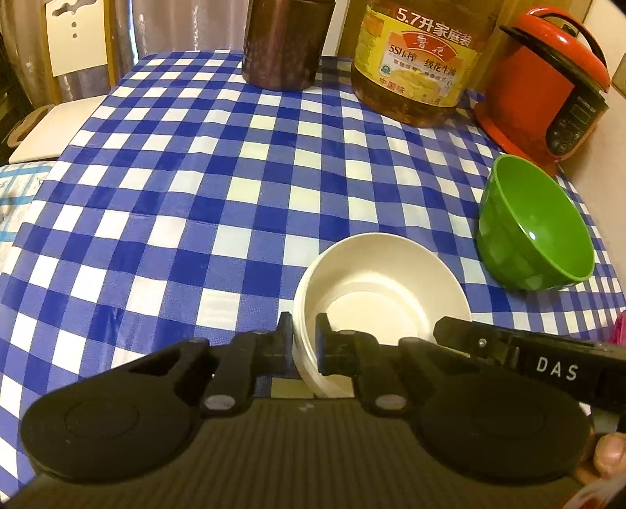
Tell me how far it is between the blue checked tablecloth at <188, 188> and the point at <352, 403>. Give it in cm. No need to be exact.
23
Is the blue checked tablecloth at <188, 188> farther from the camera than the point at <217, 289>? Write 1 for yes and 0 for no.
1
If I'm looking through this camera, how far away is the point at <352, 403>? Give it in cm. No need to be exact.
6
